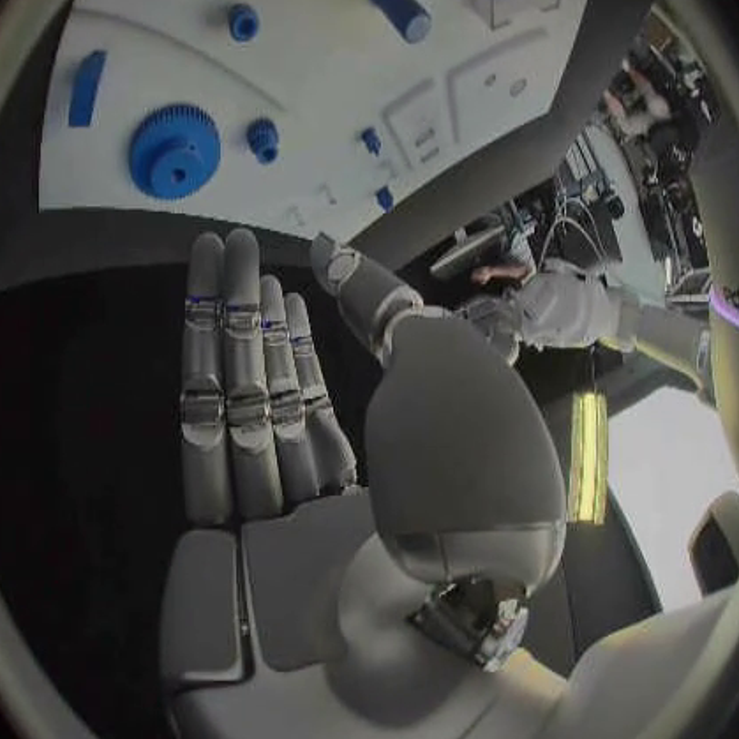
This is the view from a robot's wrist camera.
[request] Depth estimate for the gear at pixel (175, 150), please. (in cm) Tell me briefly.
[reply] Depth: 8.3 centimetres.
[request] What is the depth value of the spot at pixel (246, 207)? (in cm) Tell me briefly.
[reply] I'd say 19.0 centimetres.
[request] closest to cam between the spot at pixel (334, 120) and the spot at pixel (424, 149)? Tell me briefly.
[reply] The spot at pixel (334, 120) is nearer the lens.
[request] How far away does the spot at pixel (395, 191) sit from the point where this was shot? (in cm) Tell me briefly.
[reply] I'd estimate 29.9 centimetres.
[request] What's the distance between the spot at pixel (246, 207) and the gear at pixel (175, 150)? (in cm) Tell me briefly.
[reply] 11.1 centimetres or so.
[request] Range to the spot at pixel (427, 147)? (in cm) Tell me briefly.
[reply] About 21.9 centimetres from the camera.
